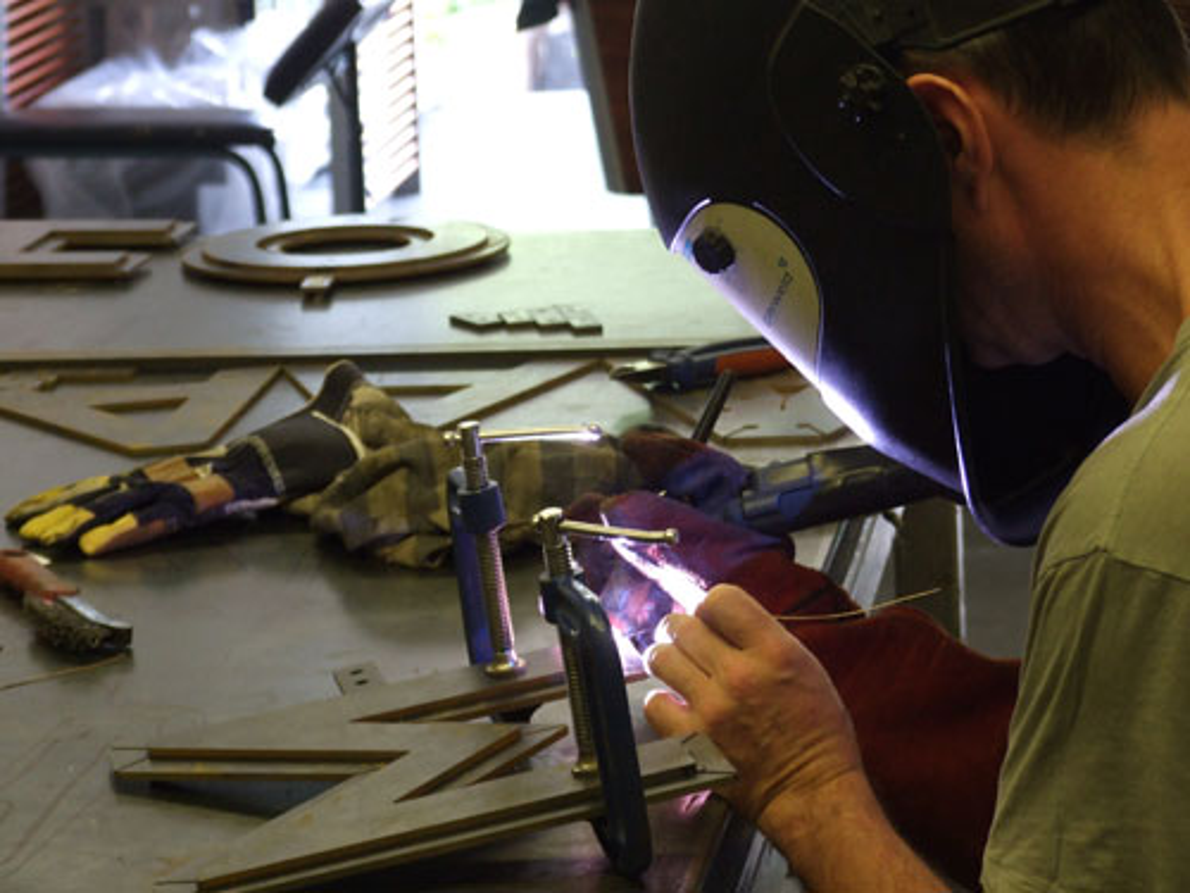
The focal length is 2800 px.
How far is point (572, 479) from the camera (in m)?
1.751
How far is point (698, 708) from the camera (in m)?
1.443
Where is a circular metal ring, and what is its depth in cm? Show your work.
Location: (332, 255)
Edges: (182, 260), (508, 244)
Apparent size = √((508 - 182)² + (260 - 244)²) = 326 px
True size ≈ 30.0 cm
Depth = focal length · true size / apparent size = 2800 · 30.0 / 326 = 257.7 cm
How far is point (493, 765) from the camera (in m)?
1.385
